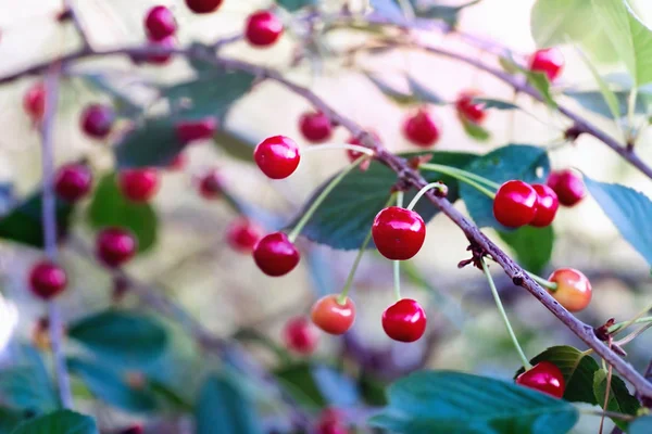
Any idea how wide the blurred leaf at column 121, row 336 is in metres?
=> 0.025 meters
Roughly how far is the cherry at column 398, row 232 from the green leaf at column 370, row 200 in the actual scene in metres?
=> 0.063 meters
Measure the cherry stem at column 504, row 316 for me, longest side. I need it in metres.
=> 0.033 meters
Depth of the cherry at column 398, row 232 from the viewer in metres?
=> 0.263 meters
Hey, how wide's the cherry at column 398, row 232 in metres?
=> 0.015 meters
